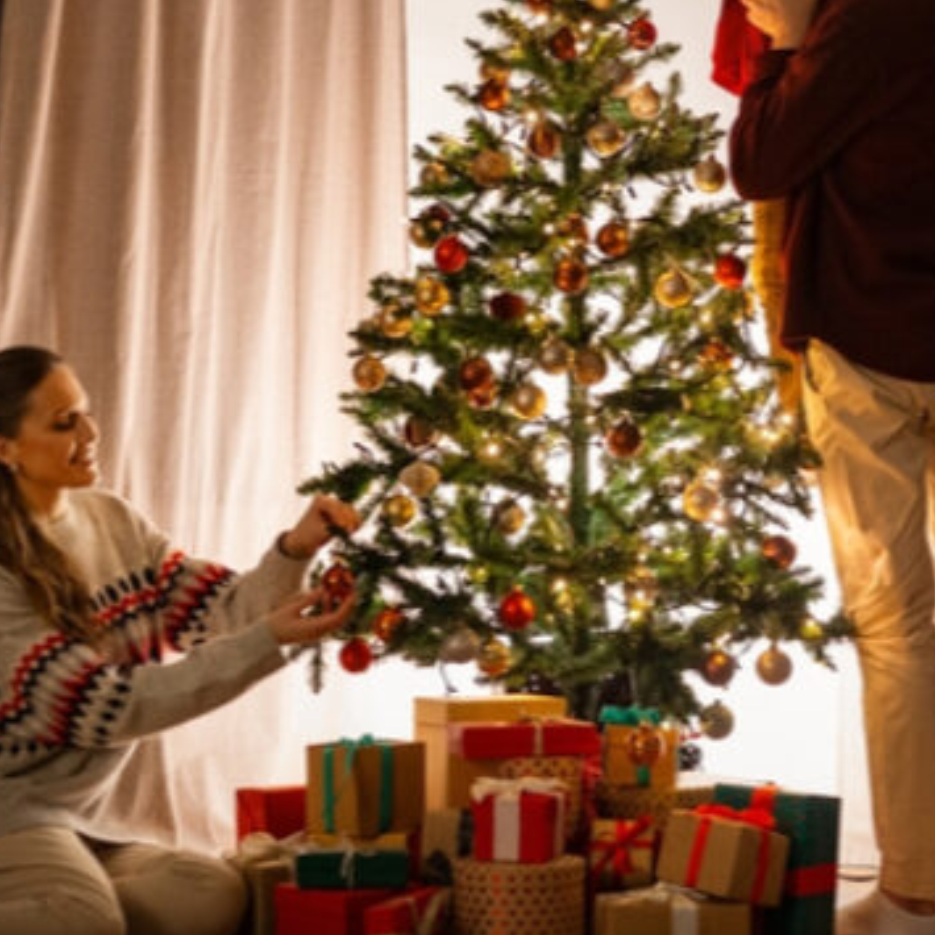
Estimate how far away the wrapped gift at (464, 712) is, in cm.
327.5
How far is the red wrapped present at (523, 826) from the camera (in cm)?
291.2
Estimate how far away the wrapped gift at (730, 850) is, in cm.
293.4
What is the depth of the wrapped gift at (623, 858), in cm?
305.3
